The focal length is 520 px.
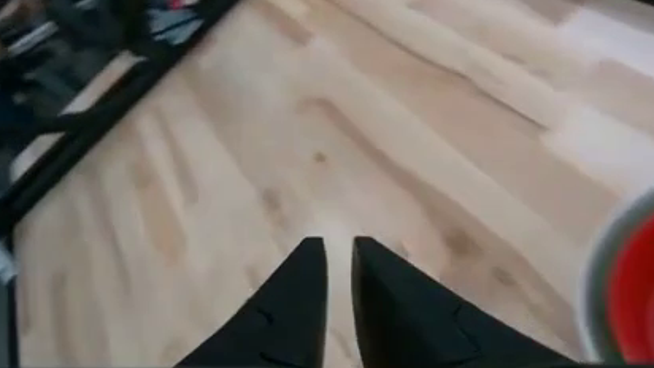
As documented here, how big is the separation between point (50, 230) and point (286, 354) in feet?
2.583

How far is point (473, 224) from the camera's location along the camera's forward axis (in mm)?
402

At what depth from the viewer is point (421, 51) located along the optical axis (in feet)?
1.716

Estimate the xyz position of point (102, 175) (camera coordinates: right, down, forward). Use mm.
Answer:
(-327, -13, 733)

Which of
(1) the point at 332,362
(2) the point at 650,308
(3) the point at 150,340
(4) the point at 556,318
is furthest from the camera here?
(3) the point at 150,340

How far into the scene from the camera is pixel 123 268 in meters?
0.601

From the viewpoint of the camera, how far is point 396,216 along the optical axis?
44.3 centimetres

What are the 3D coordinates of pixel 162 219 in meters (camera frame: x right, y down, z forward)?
(-0.197, 0.042, 0.610)

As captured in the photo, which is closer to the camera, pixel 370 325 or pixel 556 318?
pixel 370 325

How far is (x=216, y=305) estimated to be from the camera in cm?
49.7

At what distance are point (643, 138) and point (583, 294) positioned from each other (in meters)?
0.158

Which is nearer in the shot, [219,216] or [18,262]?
[219,216]

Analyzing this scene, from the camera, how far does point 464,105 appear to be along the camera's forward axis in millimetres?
464

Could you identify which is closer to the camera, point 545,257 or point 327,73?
point 545,257

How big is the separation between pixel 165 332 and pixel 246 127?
247 millimetres

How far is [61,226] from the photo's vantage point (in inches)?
28.52

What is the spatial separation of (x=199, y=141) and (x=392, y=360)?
1.969 feet

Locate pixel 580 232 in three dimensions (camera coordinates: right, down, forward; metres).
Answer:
(0.172, 0.033, 0.360)

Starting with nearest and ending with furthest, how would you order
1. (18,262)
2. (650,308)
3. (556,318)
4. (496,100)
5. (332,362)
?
(650,308) < (556,318) < (332,362) < (496,100) < (18,262)

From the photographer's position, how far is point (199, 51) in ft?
2.511

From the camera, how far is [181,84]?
0.742 m

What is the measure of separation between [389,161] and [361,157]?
0.104ft

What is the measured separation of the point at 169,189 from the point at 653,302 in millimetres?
511
